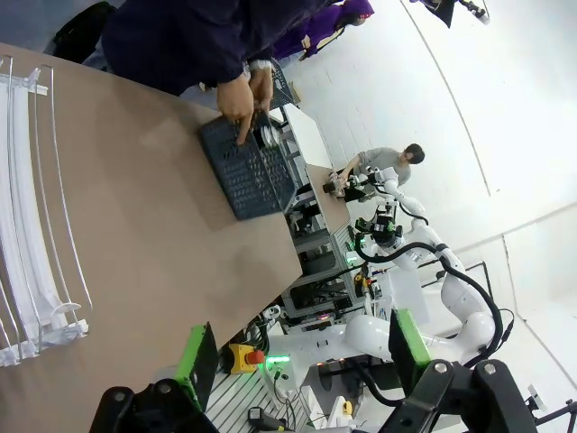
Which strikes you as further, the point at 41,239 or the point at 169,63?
the point at 169,63

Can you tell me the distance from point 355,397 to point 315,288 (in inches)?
71.14

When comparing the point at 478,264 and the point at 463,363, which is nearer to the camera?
the point at 463,363

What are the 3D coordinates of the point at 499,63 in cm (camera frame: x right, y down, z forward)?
(262.2, -196.8, 314.0)

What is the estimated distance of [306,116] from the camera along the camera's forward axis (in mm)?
3014

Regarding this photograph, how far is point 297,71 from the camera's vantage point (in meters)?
4.070

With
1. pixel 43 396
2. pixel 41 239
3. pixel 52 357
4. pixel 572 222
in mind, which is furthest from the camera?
pixel 572 222

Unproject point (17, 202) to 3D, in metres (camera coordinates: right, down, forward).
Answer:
(-0.342, -0.025, 0.312)

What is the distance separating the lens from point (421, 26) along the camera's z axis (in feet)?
11.194

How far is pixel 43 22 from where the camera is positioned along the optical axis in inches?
46.43

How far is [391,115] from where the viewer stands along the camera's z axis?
3.753 metres

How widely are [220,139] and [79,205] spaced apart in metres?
0.439

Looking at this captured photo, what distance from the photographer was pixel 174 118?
28.36 inches

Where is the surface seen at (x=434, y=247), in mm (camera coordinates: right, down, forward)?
(465, 82, 980)

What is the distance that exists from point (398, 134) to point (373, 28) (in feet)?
4.787

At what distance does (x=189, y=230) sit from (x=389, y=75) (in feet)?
12.520

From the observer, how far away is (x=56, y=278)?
0.349 metres

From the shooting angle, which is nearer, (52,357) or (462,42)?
(52,357)

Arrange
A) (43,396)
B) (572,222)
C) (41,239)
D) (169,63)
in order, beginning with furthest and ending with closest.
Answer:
(572,222) > (169,63) > (41,239) > (43,396)

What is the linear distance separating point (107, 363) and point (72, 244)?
171 mm

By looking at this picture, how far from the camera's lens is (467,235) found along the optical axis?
362.5cm

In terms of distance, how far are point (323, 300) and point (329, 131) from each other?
88.57 inches

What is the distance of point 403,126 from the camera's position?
371.9 centimetres
